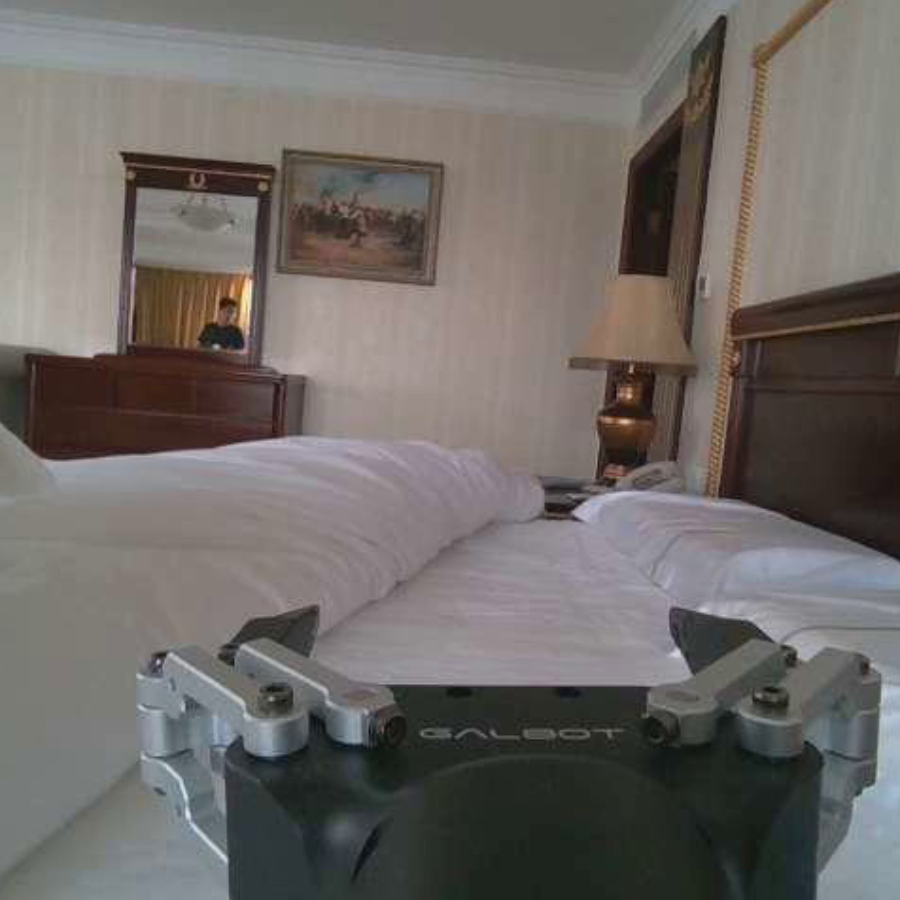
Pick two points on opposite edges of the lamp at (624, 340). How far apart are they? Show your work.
True span ≈ 51.8 cm
Edge pixels: (608, 286), (653, 433)
Span in the image = √((653 - 608)² + (433 - 286)²) = 154 px
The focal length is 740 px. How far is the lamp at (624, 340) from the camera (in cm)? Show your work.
Distance from the camera = focal length × true span / span in the image = 740 × 51.8 / 154 = 248.9 cm
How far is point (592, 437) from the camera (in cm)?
375.6
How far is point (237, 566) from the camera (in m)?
0.752
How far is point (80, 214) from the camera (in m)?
3.597
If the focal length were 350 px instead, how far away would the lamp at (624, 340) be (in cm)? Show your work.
Distance from the camera = focal length × true span / span in the image = 350 × 51.8 / 154 = 117.7 cm
